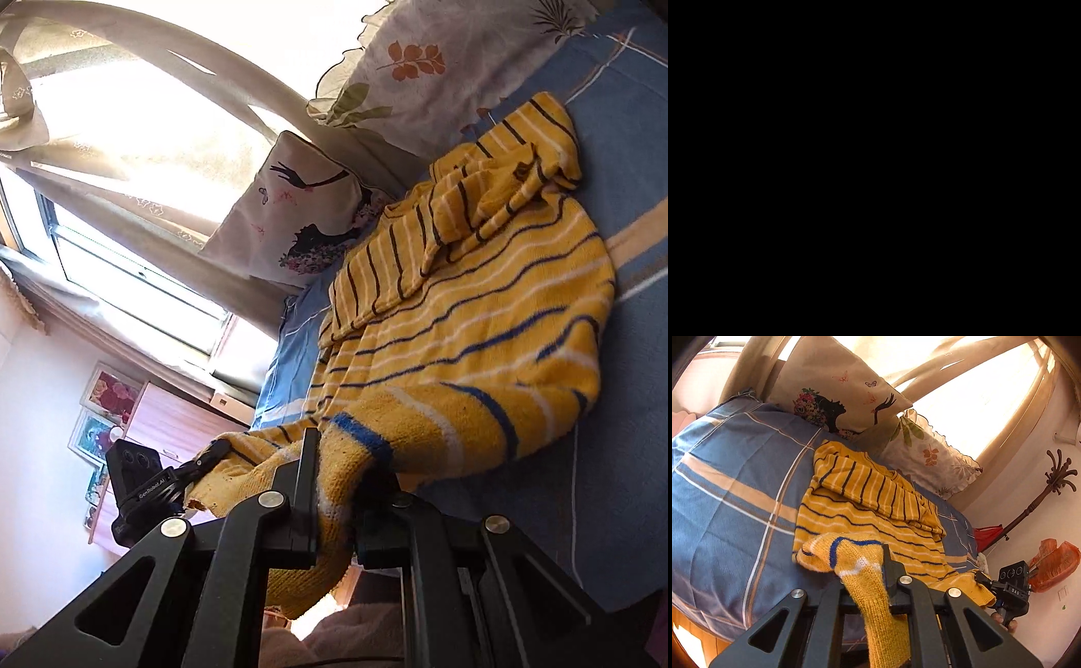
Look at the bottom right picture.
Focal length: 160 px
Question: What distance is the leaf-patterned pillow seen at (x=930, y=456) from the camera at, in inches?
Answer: 22 inches

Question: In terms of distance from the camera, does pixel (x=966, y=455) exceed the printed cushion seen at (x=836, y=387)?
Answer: yes

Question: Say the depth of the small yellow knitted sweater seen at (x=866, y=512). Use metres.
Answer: 0.30 metres

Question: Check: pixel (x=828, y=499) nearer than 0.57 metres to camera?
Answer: yes

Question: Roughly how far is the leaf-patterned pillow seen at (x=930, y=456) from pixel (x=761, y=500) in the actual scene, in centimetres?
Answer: 55 centimetres

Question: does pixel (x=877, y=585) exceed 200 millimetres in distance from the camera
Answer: no

